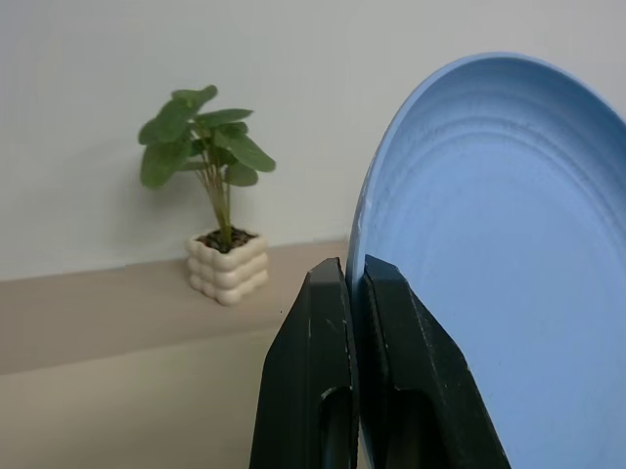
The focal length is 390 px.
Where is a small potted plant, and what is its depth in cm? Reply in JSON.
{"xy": [186, 139], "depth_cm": 43.3}
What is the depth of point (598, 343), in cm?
15.8
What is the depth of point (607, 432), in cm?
14.5
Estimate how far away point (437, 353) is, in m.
0.066
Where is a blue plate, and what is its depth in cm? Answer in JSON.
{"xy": [492, 199], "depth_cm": 15.0}
